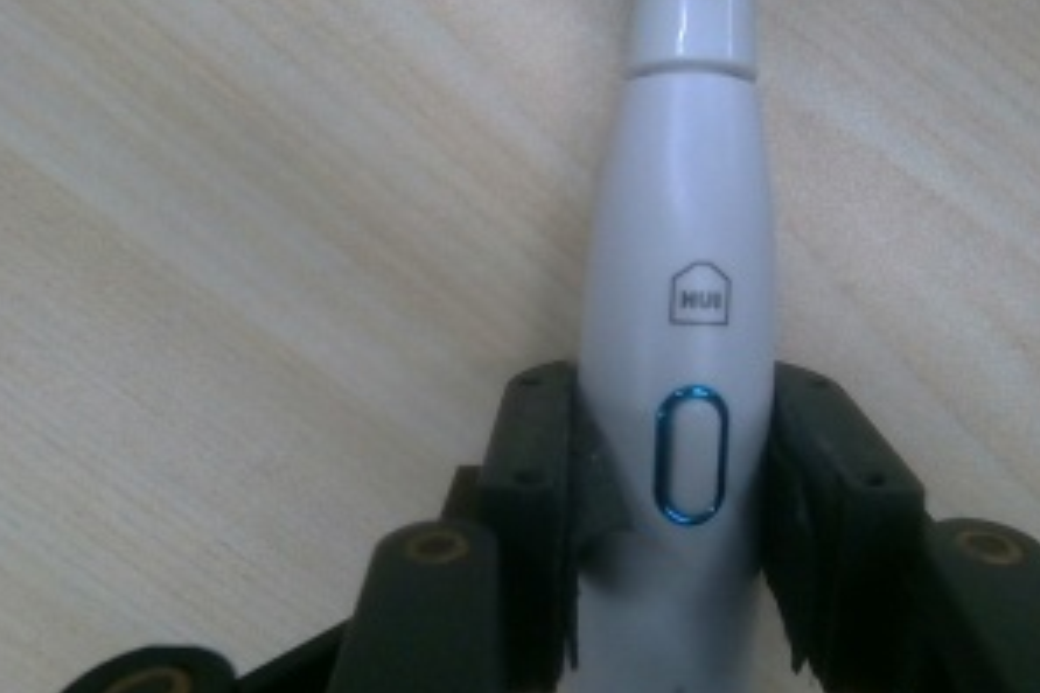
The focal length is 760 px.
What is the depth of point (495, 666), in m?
0.06
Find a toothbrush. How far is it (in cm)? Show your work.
Pixel: (681, 281)
Opposite edges: (579, 369), (771, 373)
Size in the image = √((771 − 579)² + (373 − 369)²) = 192 px
Physical size ≈ 2.2 cm
Depth = focal length × physical size ÷ size in the image = 760 × 2.2 ÷ 192 = 8.7 cm
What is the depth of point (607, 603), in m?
0.09
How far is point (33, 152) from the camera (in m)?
0.11
